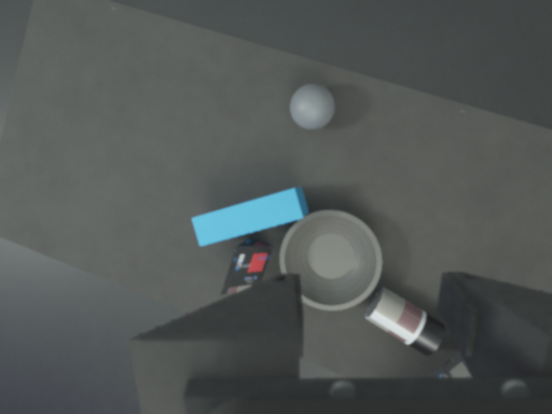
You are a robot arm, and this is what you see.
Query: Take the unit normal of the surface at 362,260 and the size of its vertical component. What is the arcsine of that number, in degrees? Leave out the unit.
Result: 51
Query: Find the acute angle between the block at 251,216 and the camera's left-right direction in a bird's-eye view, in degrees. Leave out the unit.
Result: 16
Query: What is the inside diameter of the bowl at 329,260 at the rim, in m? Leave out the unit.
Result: 0.083
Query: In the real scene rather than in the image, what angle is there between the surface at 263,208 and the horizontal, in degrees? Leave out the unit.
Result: 0
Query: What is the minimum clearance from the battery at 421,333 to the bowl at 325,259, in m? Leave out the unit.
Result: 0.009
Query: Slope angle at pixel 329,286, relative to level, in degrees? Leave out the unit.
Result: 37
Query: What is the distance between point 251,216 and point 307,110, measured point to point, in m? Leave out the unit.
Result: 0.102
